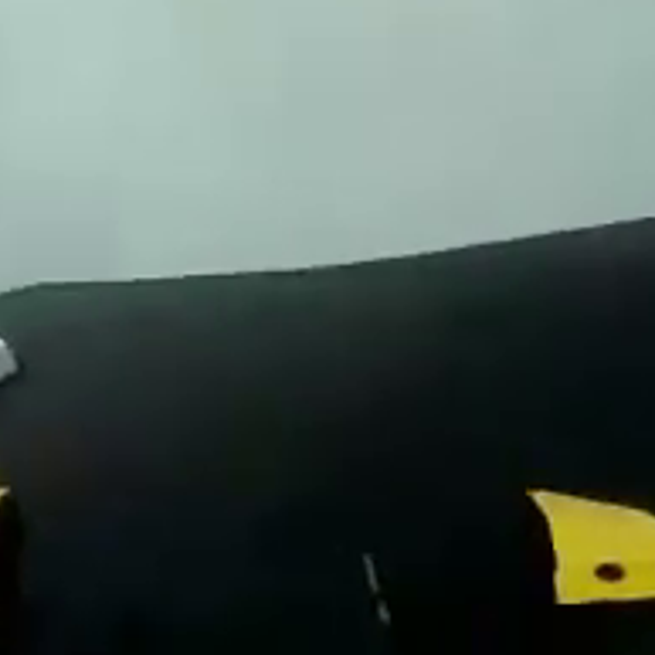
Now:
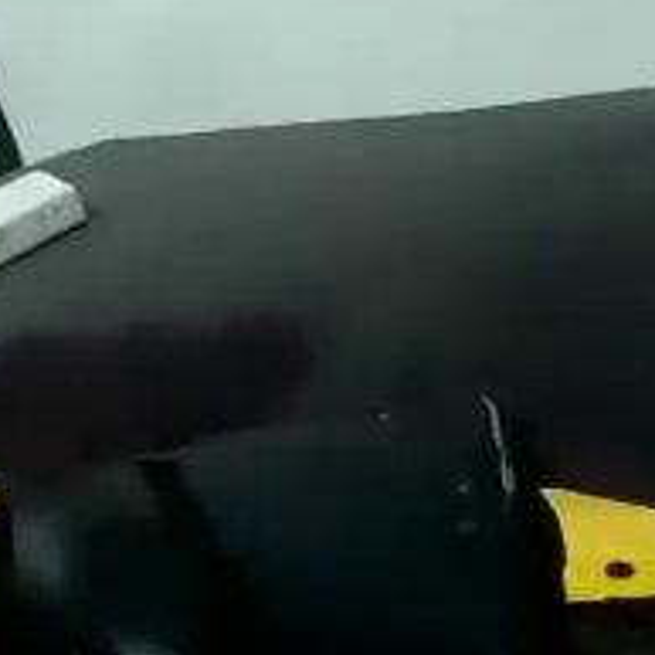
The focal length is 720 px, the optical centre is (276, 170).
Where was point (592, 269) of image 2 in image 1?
[464, 427]
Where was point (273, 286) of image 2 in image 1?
[190, 445]
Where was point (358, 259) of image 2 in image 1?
[264, 419]
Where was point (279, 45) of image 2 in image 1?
[192, 199]
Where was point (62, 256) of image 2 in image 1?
out of view
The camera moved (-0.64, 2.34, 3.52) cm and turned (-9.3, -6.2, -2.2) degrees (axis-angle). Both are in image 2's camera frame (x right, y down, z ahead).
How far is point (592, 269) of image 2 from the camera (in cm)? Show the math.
Same point in image 1: (464, 427)
Lens distortion: too large to triangulate
Estimated depth ≈ 19.3 cm
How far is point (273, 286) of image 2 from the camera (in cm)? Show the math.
Same point in image 1: (190, 445)
Lens distortion: too large to triangulate
Estimated depth ≈ 26.7 cm
